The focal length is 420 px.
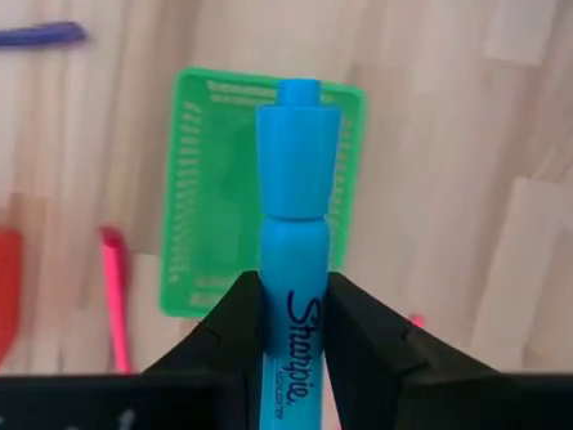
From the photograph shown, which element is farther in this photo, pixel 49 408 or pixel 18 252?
pixel 18 252

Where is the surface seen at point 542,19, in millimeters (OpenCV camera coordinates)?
(181, -138, 309)

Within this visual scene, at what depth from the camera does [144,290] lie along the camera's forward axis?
1.030 ft

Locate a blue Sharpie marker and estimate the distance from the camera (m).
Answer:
(291, 232), 0.089 m

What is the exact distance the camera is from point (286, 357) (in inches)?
3.65

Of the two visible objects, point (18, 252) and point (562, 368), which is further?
point (562, 368)

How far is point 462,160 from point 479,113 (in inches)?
1.38

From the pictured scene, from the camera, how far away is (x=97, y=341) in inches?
12.46

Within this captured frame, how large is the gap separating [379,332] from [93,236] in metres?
0.282

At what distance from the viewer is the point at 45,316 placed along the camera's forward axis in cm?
30.9

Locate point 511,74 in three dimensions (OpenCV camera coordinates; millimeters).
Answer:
(162, -102, 314)

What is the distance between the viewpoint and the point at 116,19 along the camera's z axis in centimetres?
28.2

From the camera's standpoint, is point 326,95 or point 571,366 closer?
point 326,95

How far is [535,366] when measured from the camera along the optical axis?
0.355m

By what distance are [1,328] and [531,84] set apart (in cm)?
41.6

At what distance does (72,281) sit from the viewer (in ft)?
1.008

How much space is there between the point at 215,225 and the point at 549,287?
10.59 inches

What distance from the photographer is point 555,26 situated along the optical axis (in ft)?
1.021
